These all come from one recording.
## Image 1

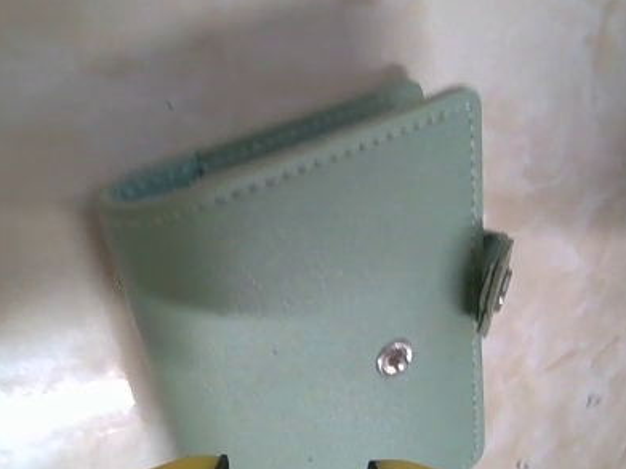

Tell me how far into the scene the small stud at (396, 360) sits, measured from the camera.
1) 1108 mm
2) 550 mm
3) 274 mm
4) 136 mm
4
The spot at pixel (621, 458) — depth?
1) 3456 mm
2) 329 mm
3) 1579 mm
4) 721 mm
2
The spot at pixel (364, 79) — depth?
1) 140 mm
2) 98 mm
1
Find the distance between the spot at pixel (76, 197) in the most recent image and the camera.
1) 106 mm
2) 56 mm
1
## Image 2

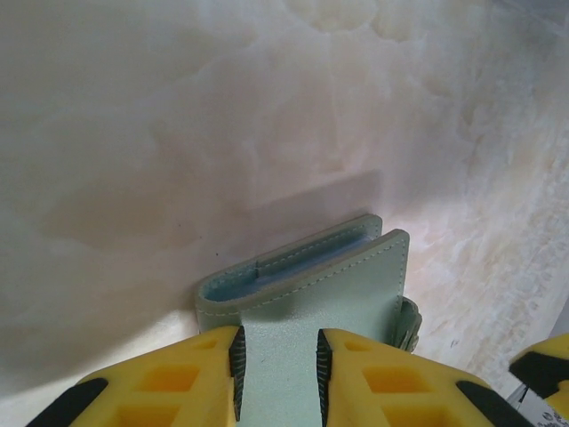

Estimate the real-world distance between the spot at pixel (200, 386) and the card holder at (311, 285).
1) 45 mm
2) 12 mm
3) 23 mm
1
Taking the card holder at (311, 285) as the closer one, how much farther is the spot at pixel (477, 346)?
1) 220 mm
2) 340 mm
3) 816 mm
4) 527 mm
1
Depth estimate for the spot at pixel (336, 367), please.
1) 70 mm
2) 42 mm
1
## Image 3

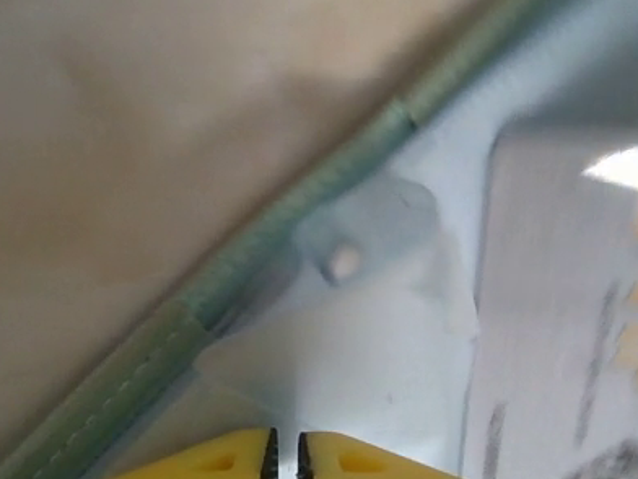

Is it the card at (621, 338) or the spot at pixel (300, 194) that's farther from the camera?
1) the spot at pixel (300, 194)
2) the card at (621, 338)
2
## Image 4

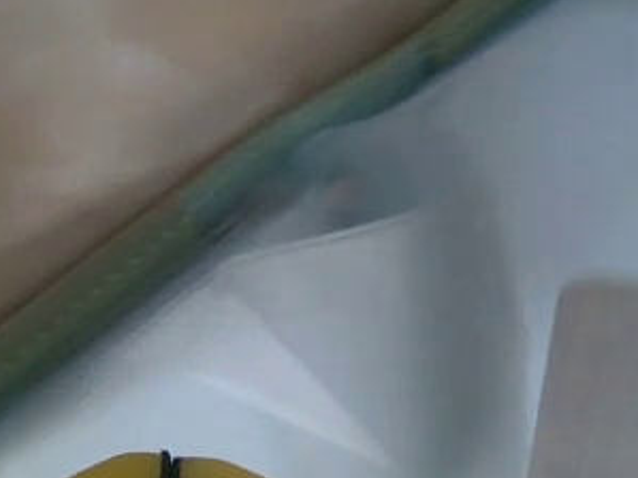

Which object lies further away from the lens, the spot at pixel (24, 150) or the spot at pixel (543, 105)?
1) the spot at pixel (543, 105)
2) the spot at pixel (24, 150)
1
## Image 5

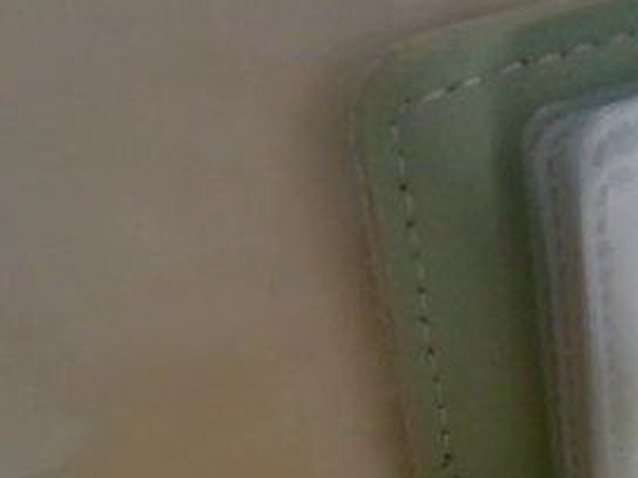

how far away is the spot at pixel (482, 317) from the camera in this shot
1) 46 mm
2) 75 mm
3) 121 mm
2
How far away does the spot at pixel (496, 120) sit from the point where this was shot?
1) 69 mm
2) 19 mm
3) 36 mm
1
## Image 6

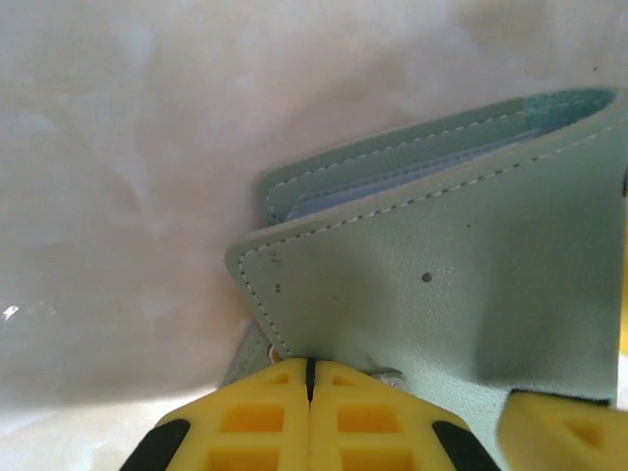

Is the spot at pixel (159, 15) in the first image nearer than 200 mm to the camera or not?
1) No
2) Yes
2
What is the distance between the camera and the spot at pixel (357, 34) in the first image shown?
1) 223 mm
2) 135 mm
2
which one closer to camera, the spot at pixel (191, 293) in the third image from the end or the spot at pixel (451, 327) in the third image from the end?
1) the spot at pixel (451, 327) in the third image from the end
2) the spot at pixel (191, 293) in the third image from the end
2
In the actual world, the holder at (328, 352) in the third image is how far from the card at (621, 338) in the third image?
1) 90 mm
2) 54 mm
2
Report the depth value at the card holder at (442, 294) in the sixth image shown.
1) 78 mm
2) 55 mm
1
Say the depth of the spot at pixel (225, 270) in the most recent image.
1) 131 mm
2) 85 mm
2
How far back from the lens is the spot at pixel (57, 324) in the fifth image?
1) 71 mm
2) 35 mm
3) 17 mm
1
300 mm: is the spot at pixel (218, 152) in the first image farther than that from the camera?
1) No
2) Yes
1
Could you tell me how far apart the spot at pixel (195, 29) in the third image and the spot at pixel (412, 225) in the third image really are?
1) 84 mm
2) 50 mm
2
